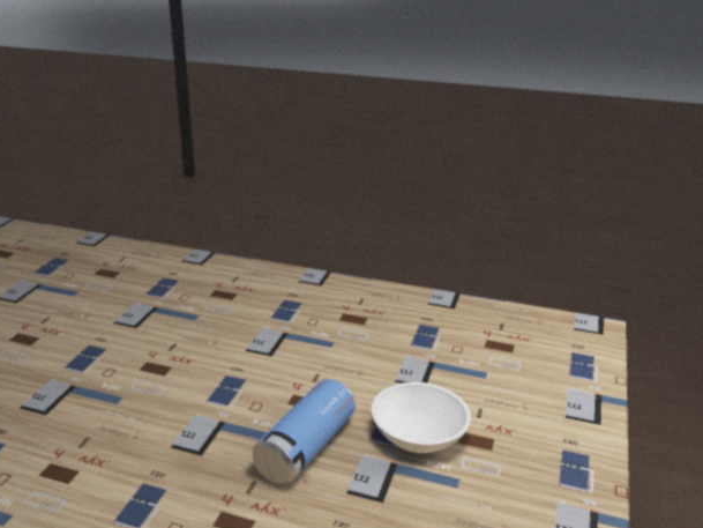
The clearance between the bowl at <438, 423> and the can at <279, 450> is 20 millimeters.
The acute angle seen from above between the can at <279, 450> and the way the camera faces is 28 degrees.
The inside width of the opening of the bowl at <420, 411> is 100 millimeters.
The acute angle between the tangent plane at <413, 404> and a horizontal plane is 49 degrees.
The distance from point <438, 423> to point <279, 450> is 202 millimeters.
